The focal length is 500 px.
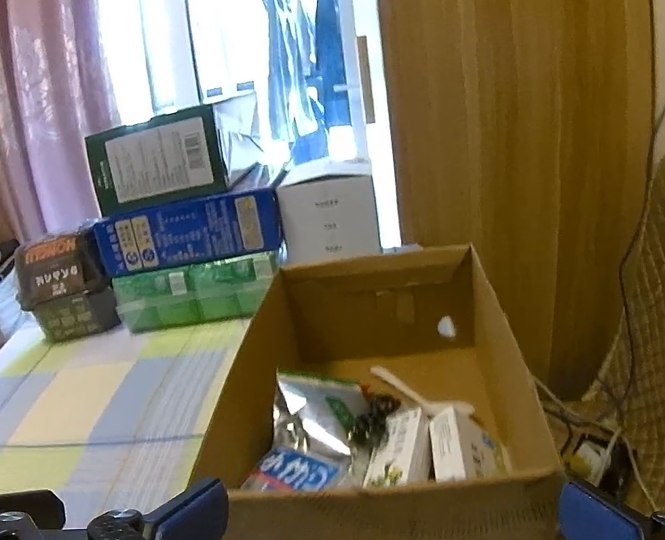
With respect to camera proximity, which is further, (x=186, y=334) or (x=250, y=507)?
(x=186, y=334)

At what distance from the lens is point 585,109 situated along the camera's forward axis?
2.650 ft

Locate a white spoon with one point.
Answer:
(410, 394)

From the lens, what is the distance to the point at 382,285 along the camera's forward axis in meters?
0.552

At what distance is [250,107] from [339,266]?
1.344 ft

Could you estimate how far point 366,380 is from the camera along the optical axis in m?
0.557

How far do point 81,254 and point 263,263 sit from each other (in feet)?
0.996

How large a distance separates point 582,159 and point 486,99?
21.5cm

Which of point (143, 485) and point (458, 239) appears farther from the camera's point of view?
point (458, 239)

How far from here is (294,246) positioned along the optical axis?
0.722m

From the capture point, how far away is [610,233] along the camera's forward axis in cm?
89.8

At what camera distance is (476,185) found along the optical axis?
0.869 meters

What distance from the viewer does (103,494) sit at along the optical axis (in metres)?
0.448

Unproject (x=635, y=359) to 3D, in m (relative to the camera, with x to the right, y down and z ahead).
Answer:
(0.555, 0.149, 0.807)

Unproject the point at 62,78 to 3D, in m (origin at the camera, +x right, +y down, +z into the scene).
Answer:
(-0.959, -0.712, 1.533)

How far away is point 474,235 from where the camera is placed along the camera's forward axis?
90.4cm

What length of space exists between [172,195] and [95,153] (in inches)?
5.40

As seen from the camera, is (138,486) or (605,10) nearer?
(138,486)
